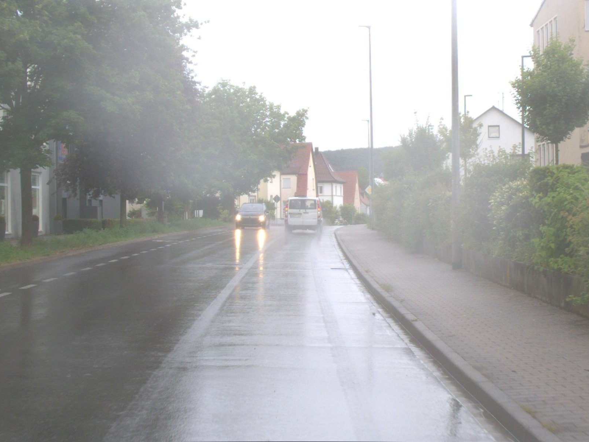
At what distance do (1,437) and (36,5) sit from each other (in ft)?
44.0

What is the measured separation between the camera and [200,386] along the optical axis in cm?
1036

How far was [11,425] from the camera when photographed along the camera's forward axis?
8.56m

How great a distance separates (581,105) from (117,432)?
24.8 meters

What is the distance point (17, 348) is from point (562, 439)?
6.91m

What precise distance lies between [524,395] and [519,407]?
1.28 feet

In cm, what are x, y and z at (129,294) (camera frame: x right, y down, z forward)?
(-683, 303, 5222)

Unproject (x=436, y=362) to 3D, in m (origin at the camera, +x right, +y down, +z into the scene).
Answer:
(1.38, 1.37, 12.30)

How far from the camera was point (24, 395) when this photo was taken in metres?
9.74

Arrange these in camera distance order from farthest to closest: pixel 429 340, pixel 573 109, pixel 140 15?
1. pixel 140 15
2. pixel 573 109
3. pixel 429 340

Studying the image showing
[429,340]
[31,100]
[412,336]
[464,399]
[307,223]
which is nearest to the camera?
[464,399]

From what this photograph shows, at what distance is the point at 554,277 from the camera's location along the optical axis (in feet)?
56.2

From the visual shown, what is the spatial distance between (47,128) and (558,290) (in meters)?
21.3

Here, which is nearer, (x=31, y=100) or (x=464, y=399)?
(x=464, y=399)

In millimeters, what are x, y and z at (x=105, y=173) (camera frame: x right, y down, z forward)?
(-7906, -1957, 52562)

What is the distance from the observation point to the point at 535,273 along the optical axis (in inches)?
724

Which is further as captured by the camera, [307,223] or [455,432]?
[307,223]

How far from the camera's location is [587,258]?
1482cm

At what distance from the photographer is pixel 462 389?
34.6ft

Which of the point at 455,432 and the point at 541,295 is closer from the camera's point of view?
the point at 455,432

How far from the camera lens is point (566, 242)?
15.8 m

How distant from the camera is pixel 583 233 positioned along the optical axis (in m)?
15.8

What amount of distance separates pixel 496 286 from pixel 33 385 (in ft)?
38.5
